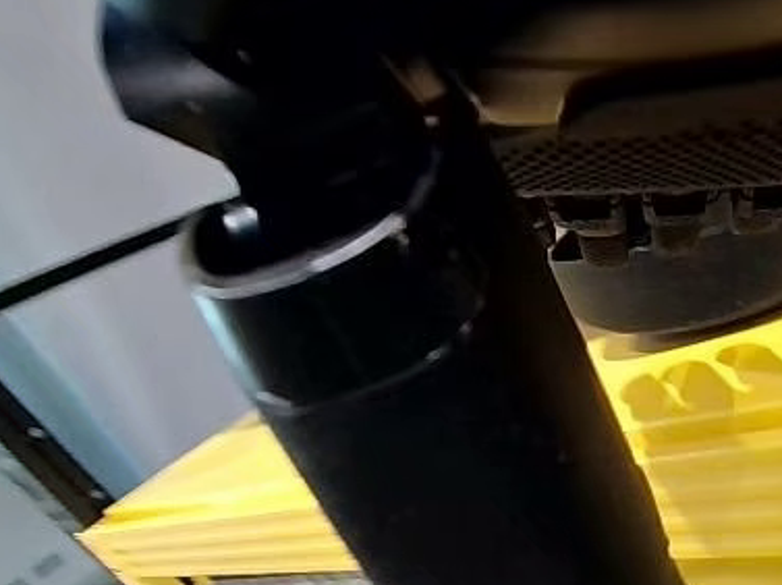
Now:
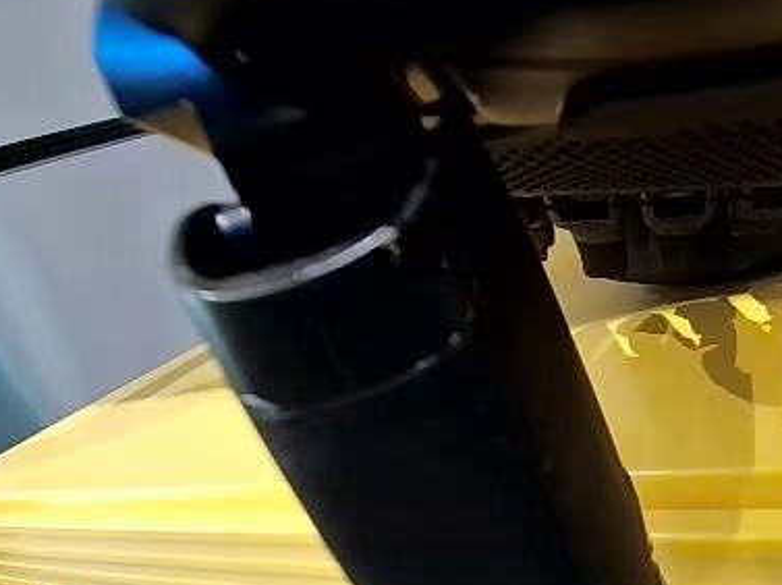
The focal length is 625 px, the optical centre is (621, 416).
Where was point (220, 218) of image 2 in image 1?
on the gripper
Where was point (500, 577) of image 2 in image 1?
on the gripper
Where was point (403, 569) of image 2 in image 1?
on the gripper
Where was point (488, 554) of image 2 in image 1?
on the gripper
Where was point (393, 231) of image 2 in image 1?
on the gripper
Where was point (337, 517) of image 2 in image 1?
on the gripper
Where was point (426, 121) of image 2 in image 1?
on the gripper
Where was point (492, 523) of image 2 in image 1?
on the gripper
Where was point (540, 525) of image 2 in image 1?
on the gripper
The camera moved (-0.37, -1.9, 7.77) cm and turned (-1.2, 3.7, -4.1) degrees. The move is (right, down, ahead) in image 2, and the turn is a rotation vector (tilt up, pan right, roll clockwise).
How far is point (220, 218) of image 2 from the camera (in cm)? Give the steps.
In image 1: it moves with the camera, so can't triangulate
Depth ~ 5.1 cm
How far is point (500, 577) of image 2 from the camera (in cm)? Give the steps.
In image 1: it moves with the camera, so can't triangulate
Depth ~ 6.2 cm
